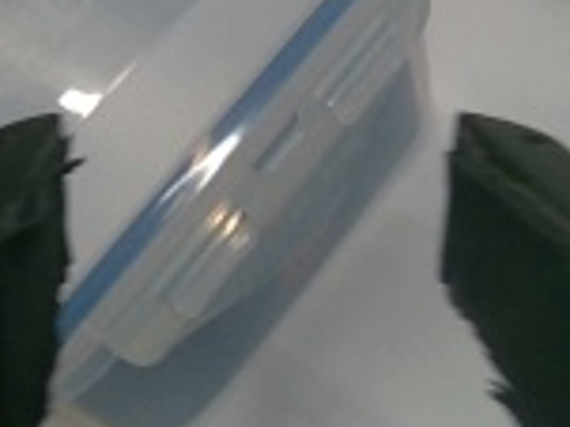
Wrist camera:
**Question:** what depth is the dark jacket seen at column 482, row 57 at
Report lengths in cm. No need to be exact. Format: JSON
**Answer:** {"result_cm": null}

**Question:** Give the pixel coordinates of a lidded plastic container. Format: JSON
**Answer:** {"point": [13, 58]}

**Question:** i need the depth for the surface at column 386, row 421
Report lengths in cm. No need to be exact. Format: JSON
**Answer:** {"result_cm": 18}

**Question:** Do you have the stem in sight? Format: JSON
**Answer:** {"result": false}

